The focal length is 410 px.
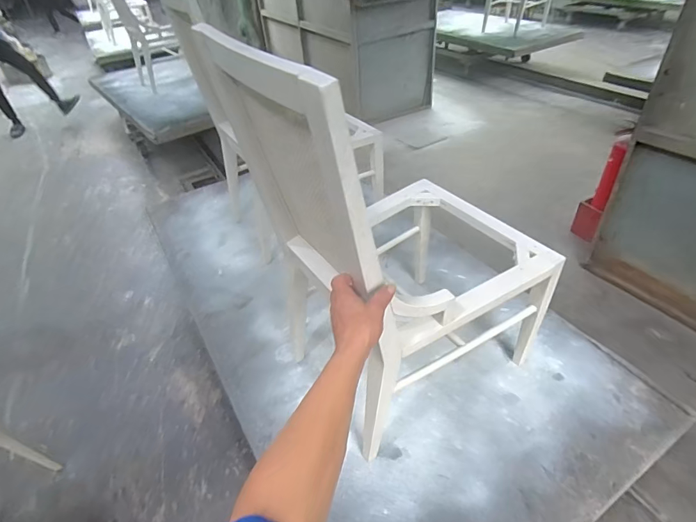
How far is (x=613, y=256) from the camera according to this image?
6.369 feet

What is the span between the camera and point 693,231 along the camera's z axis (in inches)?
65.40

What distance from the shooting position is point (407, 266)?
1566 mm

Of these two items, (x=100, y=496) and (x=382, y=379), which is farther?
(x=100, y=496)

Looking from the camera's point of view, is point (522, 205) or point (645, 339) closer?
point (645, 339)

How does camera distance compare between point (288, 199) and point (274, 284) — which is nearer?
point (288, 199)

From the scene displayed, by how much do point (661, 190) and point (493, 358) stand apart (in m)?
1.124

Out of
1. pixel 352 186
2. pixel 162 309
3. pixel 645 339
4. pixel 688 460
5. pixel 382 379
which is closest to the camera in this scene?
pixel 352 186

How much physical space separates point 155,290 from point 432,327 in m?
1.862

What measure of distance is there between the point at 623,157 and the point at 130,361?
234.0 centimetres

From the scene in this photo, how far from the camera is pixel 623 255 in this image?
190.8cm

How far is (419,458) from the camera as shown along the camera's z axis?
1032mm

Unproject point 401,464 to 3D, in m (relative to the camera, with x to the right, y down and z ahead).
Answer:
(0.134, 0.510, 1.020)

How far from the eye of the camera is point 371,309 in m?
0.579

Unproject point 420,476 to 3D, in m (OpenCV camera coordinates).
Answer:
(0.178, 0.529, 1.002)

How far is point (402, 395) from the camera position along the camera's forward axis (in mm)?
1164

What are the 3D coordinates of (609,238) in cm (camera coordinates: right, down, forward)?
(123.3, -10.4, 192.4)

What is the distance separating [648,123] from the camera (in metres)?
1.584

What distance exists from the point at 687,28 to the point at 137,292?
103.77 inches

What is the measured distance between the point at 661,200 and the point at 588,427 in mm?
1156

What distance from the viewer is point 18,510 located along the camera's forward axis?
1385 millimetres

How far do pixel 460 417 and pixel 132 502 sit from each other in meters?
1.138

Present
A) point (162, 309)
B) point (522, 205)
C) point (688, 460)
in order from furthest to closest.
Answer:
point (522, 205)
point (162, 309)
point (688, 460)
